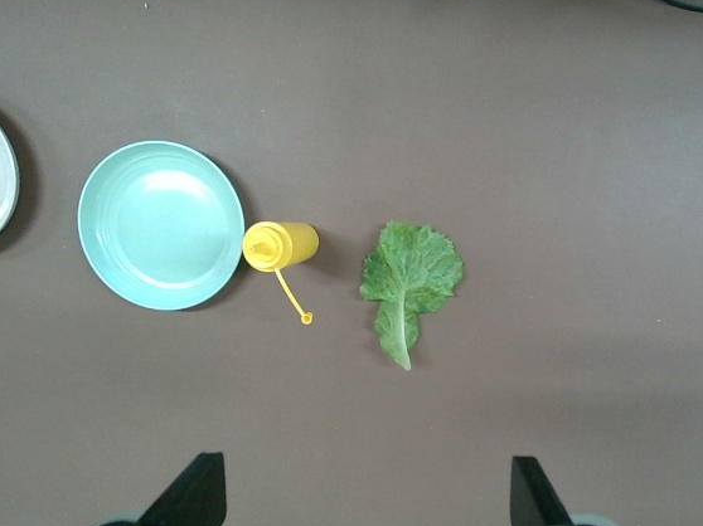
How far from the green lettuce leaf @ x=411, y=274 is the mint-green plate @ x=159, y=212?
0.314 m
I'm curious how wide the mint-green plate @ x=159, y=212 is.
0.196 m
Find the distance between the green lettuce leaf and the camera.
0.582 m
